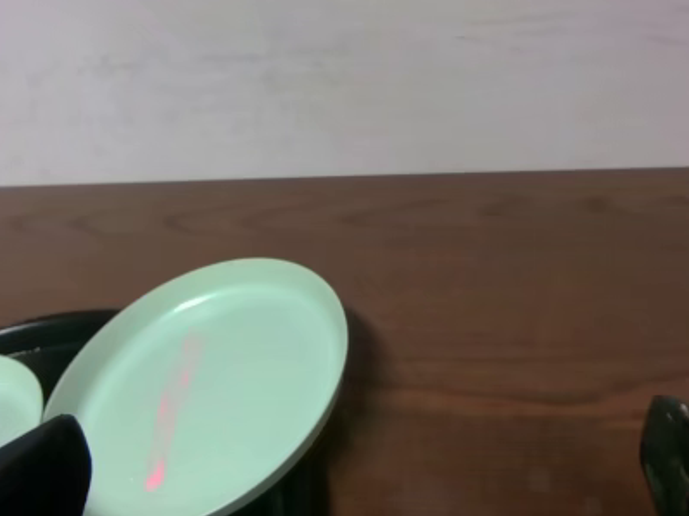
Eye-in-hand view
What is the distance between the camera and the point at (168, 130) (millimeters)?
645mm
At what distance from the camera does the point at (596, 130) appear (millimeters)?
564mm
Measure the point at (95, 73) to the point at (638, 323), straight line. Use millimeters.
594mm
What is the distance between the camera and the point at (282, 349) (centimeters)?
34.5cm
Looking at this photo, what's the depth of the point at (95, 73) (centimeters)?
62.4cm
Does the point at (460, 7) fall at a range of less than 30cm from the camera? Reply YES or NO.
NO
